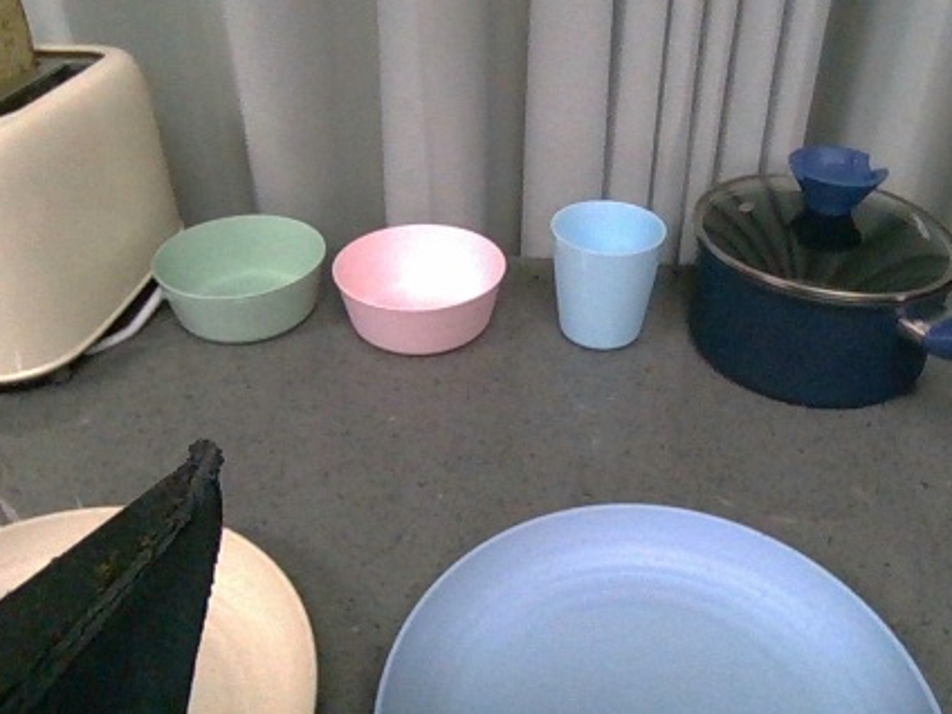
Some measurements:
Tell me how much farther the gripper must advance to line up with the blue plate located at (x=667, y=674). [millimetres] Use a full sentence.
Ignoring sideways offset, the blue plate located at (x=667, y=674) is ahead of the fingertips along the tool axis by 174 mm.
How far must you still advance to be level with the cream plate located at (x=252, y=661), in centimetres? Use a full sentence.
The approach-axis offset between the TCP and the cream plate located at (x=252, y=661) is 16.8 cm.
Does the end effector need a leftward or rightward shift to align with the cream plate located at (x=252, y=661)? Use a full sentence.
Compared with the jaws, the cream plate located at (x=252, y=661) is off to the left.
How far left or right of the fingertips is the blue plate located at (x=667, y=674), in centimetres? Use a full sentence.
Centering the tool tip on the blue plate located at (x=667, y=674) calls for a sideways translation of 6.0 cm right.
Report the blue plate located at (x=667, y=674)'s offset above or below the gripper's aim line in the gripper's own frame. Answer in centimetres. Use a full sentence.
The up/down offset of the blue plate located at (x=667, y=674) from the tool axis, in gripper coordinates, is 27.0 cm down.
